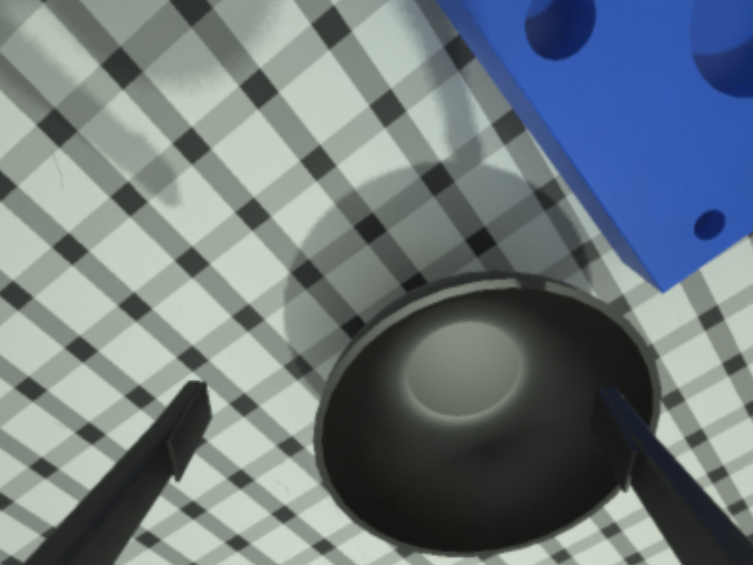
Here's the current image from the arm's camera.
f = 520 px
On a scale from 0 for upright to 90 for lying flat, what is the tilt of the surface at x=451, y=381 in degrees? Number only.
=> 90
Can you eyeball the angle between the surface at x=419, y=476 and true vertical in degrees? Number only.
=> 38
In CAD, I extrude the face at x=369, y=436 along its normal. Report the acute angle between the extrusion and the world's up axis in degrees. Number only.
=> 49
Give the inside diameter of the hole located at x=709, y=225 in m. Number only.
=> 0.011
